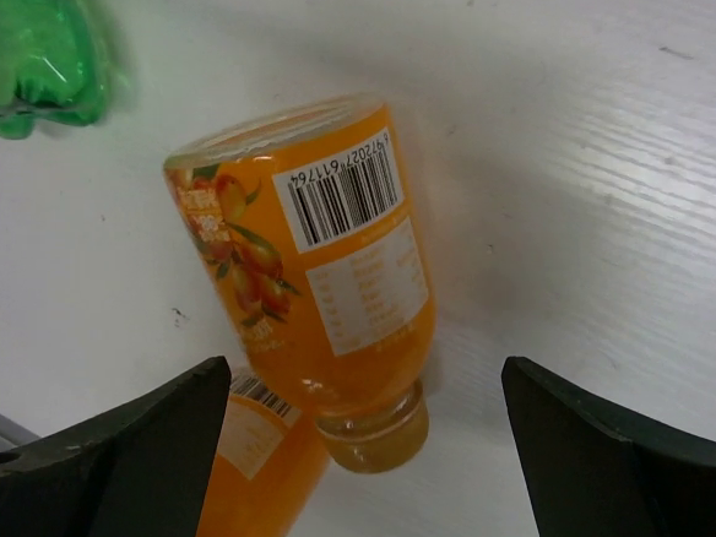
- Were the orange bottle at (294, 204) swapped with the green bottle at (38, 48), would the orange bottle at (294, 204) move toward the left side of the frame?
= yes
- If I drag the orange bottle at (294, 204) straight toward the green bottle at (38, 48), which way does it move in the image, left or right?
= left
